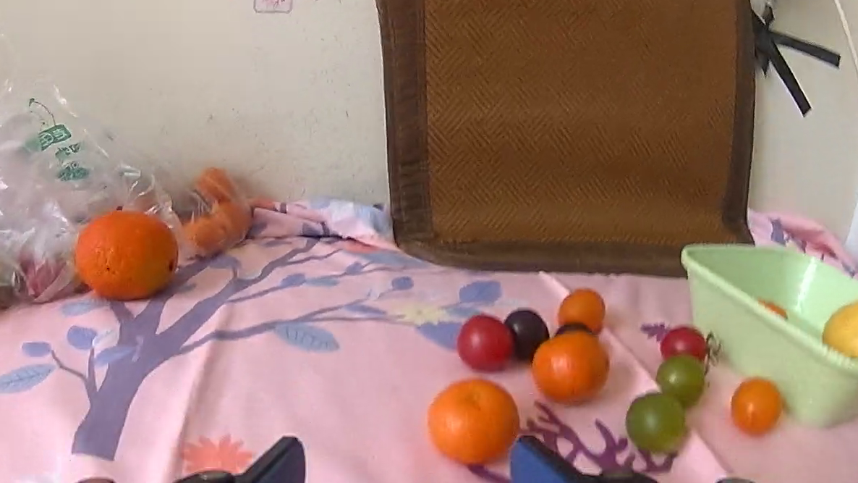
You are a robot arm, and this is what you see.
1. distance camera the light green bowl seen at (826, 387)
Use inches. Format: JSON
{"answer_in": 9.0}
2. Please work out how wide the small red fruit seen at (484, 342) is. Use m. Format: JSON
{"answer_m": 0.031}
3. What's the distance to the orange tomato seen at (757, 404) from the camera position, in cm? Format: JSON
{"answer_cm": 23.6}
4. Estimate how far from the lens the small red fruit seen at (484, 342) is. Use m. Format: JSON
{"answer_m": 0.278}
